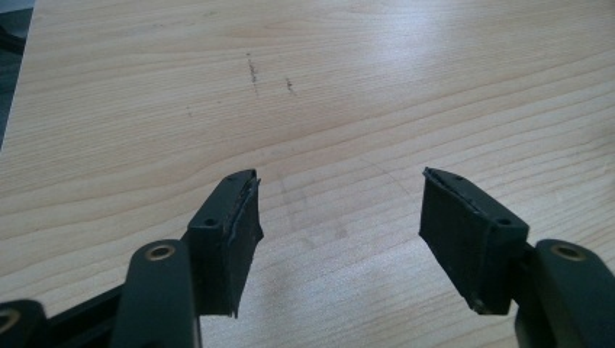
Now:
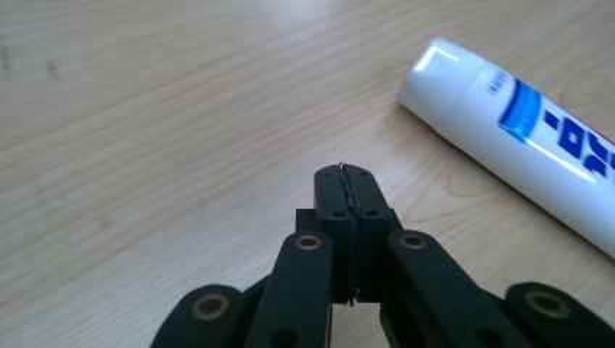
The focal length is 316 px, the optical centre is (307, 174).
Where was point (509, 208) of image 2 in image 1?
out of view
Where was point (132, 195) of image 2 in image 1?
[364, 210]
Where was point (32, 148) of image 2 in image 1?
[277, 152]
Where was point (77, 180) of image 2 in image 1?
[315, 187]
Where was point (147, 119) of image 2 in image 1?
[372, 143]
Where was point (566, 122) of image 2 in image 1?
out of view
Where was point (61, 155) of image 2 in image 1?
[301, 162]
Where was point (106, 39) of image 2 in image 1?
[331, 65]
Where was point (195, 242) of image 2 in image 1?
[426, 269]
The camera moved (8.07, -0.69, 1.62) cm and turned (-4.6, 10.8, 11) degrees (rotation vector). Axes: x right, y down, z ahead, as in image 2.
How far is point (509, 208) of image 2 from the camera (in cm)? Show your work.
Match in image 1: out of view, so can't triangulate
Depth by eye ≈ 15.2 cm
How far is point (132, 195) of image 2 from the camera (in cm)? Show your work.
Match in image 1: (364, 210)
Lens distortion: small
With the camera's turn undone = (364, 210) rotated by (4.6, -10.8, -11) degrees = (307, 179)
Shift in x = 307 − 132 = 175 px
Pixels from centre = 307 − 307 = 0 px
Depth = (focal length × move right − pixels from centre × move ahead) ÷ shift = (316 × 8.07 − 0 × 1.62) ÷ 175 = (2550.12 − 0) ÷ 175 = 2550.12 ÷ 175 = 14.6 cm
